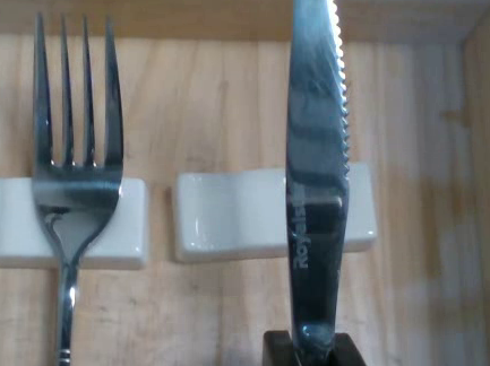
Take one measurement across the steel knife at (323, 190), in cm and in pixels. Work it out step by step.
Physical span ≈ 1.5 cm
Edges: (285, 190), (349, 190)
Apparent span = 349 − 285 = 64 px
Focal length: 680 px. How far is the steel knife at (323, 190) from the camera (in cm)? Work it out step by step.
Distance from the camera = focal length × physical span ÷ apparent span = 680 × 1.5 ÷ 64 = 15.9 cm
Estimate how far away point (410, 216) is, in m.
0.27
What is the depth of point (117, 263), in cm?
25.8
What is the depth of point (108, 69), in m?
0.27
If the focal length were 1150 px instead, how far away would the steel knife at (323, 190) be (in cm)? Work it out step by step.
Distance from the camera = focal length × physical span ÷ apparent span = 1150 × 1.5 ÷ 64 = 27.0 cm
